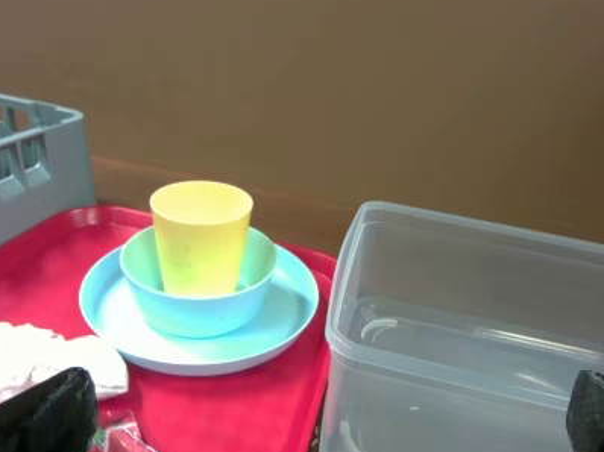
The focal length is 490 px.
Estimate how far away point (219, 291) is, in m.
0.378
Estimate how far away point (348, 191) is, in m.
0.632
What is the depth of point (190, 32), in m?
0.583
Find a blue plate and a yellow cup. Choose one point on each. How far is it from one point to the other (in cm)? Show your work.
Blue plate: at (220, 355), depth ≈ 34.3 cm
Yellow cup: at (201, 208), depth ≈ 37.1 cm
Offset across the image ≈ 10.5 cm
Depth offset = 37.1 - 34.3 = 2.8 cm
Distance = sqrt(offset across the image^2 + depth offset^2) = sqrt(10.5^2 + 2.8^2) = 10.9 cm
